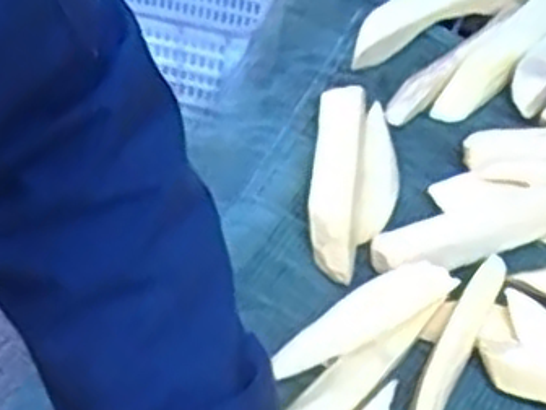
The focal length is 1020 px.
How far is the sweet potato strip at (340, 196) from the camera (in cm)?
69.7
